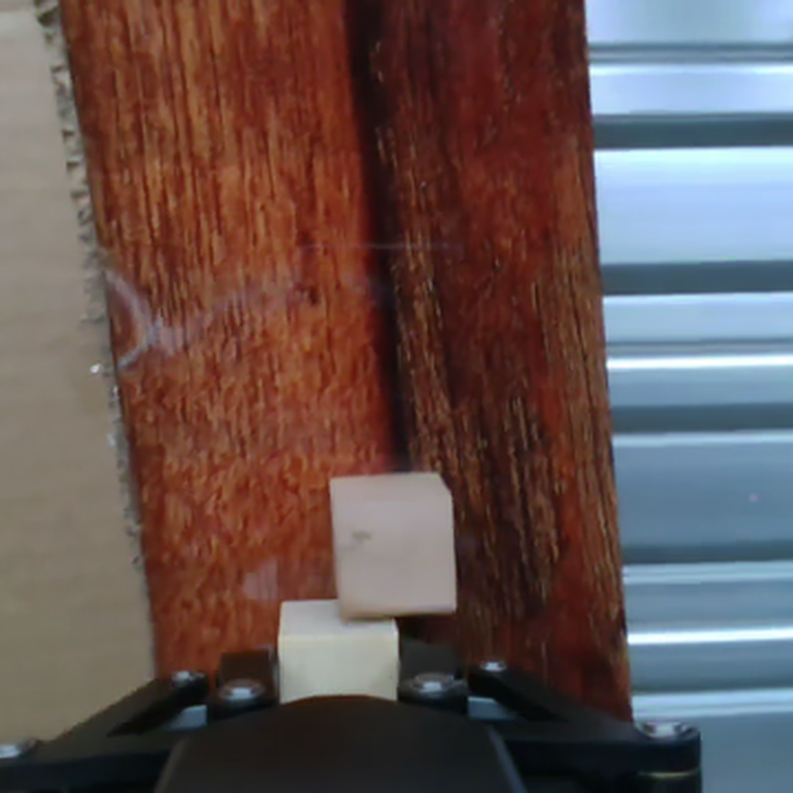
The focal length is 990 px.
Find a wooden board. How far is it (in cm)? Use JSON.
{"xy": [340, 142], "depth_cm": 26.4}
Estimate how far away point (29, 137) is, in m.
0.25
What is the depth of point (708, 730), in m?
0.29
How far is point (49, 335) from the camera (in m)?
0.26
